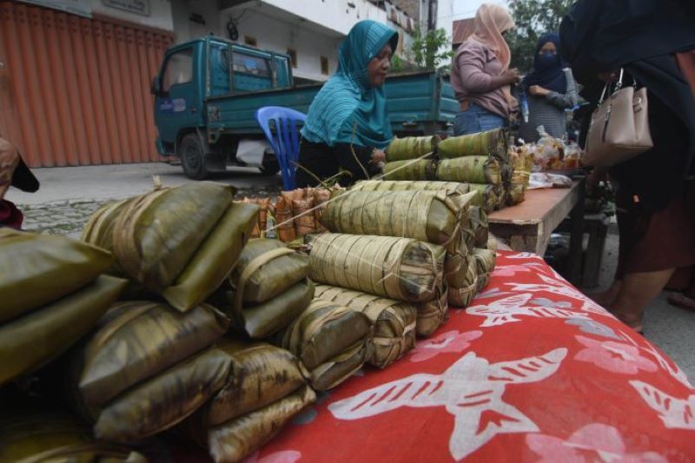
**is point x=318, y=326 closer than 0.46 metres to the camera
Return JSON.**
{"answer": false}

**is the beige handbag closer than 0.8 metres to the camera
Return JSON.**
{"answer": false}

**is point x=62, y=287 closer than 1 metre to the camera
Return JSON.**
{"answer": true}

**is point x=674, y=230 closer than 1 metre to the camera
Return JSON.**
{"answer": false}

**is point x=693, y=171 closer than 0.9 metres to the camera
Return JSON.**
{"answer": false}

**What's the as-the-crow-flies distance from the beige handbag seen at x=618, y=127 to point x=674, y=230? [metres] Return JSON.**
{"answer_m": 0.40}

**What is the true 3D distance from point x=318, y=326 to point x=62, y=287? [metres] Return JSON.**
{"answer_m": 0.38}

